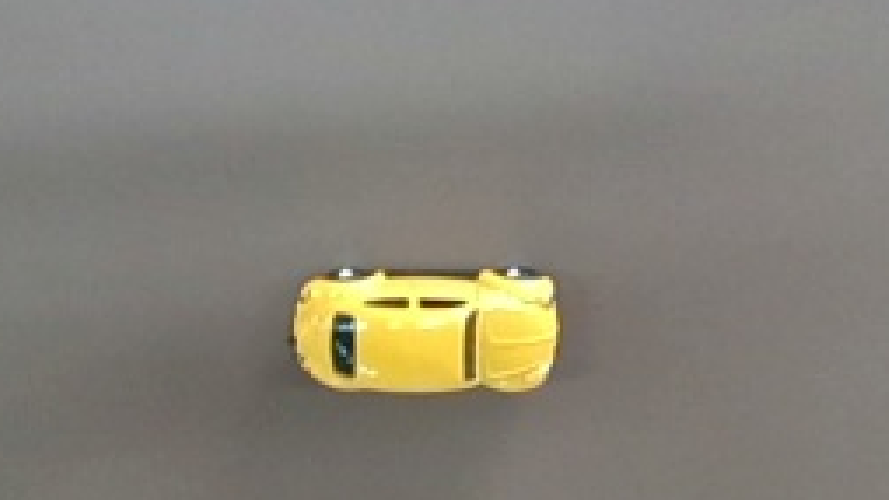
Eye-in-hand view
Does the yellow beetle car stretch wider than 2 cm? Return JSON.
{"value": true}
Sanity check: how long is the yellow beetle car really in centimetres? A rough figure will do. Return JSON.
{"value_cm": 11}
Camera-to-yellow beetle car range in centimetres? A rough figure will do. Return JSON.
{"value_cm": 54}
